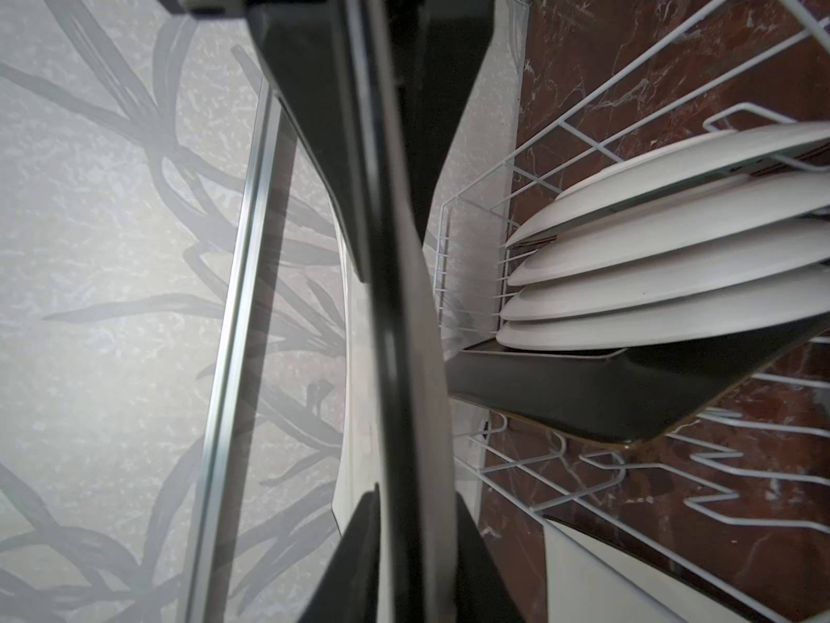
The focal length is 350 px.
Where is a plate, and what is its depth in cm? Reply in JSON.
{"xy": [809, 290], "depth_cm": 14.9}
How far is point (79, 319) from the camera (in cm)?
42.3
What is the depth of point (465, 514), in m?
0.082
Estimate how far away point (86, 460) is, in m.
0.421
